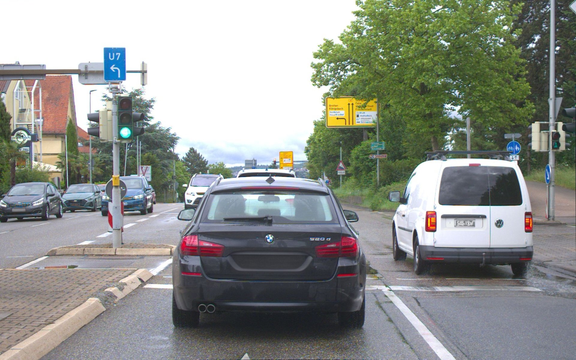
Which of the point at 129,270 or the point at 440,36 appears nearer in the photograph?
the point at 129,270

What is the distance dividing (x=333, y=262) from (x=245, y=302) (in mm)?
828

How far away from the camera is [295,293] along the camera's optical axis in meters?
8.72

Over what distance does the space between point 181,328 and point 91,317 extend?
170cm

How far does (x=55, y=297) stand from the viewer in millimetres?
11472

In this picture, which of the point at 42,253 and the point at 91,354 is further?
the point at 42,253

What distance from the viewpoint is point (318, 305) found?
28.8 ft

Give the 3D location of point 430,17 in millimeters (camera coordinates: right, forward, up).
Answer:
(6975, 49816, 7665)

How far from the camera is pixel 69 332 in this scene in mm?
9178

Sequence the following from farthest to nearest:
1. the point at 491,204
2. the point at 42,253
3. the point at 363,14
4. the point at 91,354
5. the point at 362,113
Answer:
the point at 362,113
the point at 363,14
the point at 42,253
the point at 491,204
the point at 91,354

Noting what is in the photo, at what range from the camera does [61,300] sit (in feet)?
36.7

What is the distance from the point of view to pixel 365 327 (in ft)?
31.3

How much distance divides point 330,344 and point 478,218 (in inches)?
244

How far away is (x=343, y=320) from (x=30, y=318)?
117 inches

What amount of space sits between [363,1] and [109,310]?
146 ft

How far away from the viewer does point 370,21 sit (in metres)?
53.0

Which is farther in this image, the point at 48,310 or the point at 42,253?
the point at 42,253

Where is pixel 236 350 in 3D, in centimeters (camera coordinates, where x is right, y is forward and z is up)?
(-42, 866, -146)

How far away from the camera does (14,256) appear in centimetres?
1936

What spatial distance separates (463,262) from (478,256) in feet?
0.76

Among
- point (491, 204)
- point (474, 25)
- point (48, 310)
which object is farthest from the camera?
point (474, 25)

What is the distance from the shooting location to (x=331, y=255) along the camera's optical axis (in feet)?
29.1

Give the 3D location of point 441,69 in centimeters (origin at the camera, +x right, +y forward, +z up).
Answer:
(756, 4996, 518)
